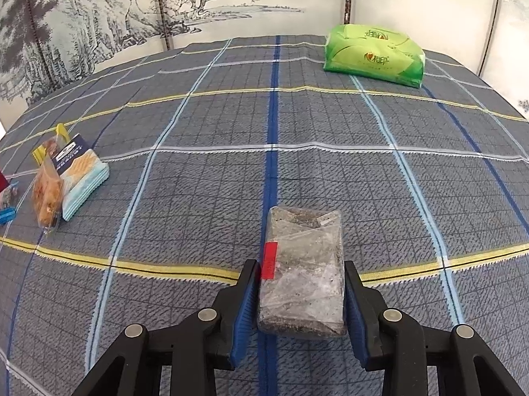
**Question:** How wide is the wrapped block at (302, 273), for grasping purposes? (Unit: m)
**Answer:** 0.035

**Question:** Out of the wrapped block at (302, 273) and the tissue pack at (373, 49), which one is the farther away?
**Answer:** tissue pack

